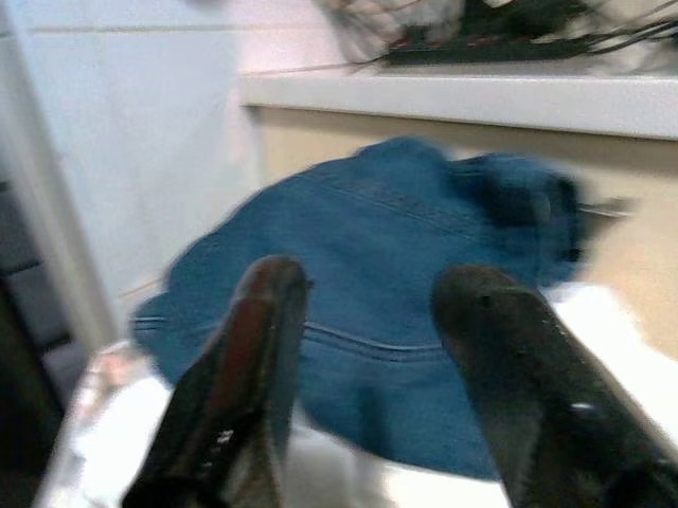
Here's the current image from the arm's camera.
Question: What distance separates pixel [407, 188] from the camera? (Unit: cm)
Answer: Looks like 30.5 centimetres.

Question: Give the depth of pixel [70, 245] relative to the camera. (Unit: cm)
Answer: It's roughly 46.8 centimetres from the lens.

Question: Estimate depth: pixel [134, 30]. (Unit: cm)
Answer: 39.4 centimetres.

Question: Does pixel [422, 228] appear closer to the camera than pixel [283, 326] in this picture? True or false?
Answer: false

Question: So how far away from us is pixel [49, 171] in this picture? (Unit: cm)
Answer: Close to 42.7 centimetres.

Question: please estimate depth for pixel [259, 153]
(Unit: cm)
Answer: Pixel [259, 153] sits about 52.9 centimetres away.

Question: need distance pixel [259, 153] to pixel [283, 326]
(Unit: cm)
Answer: About 48.1 centimetres apart.

